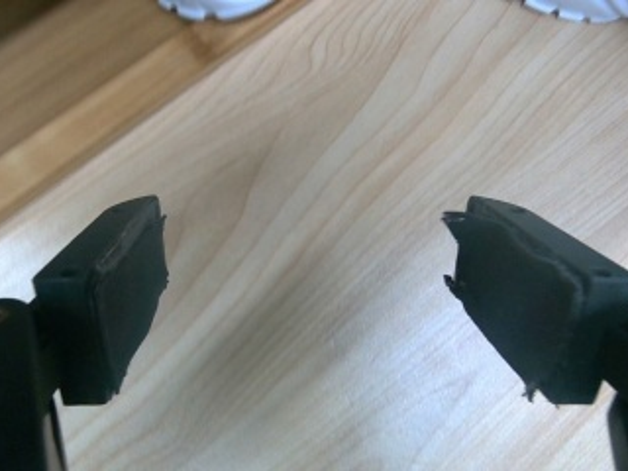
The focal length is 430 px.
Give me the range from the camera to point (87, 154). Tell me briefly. That's 18.4 cm.
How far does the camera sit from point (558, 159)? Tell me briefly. I'd estimate 20.6 cm.
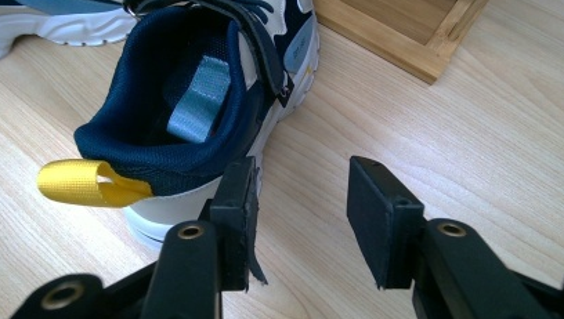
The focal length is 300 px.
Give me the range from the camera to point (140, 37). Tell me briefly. That's 14.1 cm.
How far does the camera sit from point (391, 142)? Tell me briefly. I'd estimate 21.6 cm.
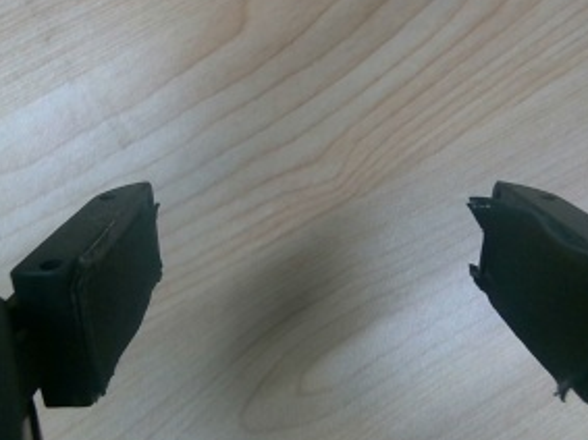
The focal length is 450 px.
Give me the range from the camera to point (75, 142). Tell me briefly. That's 15.4 cm.
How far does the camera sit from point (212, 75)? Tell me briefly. I'd estimate 15.9 cm.
